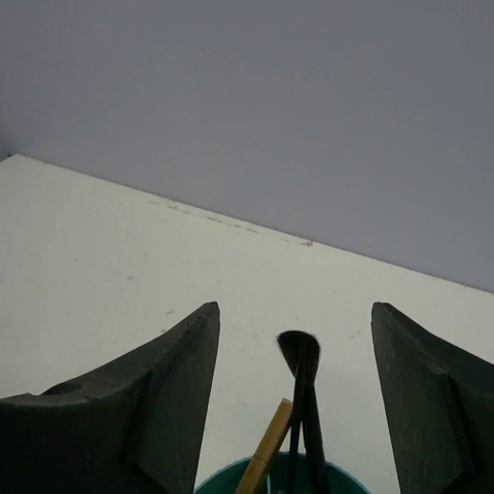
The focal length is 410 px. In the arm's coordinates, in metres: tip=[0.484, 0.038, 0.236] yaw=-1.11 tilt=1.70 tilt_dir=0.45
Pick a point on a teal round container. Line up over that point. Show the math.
Teal round container: pixel (348, 480)
Where the gripper would land: (310, 474)
Offset right in the picture ≈ 0.024 m
Offset up in the picture ≈ -0.002 m
Picture right, in the arm's axes = (cos(yaw), sin(yaw)) = (cos(-1.11), sin(-1.11)) = (0.445, -0.896)
Picture up, in the arm's axes = (-sin(yaw), cos(yaw)) = (0.896, 0.445)
Move = offset right · picture right + offset up · picture up = 0.024 · (0.445, -0.896) + (-0.002) · (0.896, 0.445) = (0.009, -0.022) m
Goal = tip + move = (0.484, 0.038) + (0.009, -0.022) = (0.493, 0.016) m
Distance to move = √(0.009² + (-0.022)²) = 0.024 m
Already lined up (within 0.02 m)? 0.024 ≥ 0.02, so no
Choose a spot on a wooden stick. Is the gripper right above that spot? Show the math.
Wooden stick: pixel (267, 453)
Where the gripper would land: (310, 474)
Offset right in the picture ≈ -0.026 m
Offset up in the picture ≈ 0.010 m
Picture right, in the arm's axes = (cos(yaw), sin(yaw)) = (cos(-1.11), sin(-1.11)) = (0.445, -0.896)
Picture up, in the arm's axes = (-sin(yaw), cos(yaw)) = (0.896, 0.445)
Move = offset right · picture right + offset up · picture up = -0.026 · (0.445, -0.896) + 0.010 · (0.896, 0.445) = (-0.003, 0.028) m
Goal = tip + move = (0.484, 0.038) + (-0.003, 0.028) = (0.481, 0.066) m
Distance to move = √((-0.003)² + 0.028²) = 0.028 m
Lined up (within 0.02 m)? 0.028 ≥ 0.02, so no
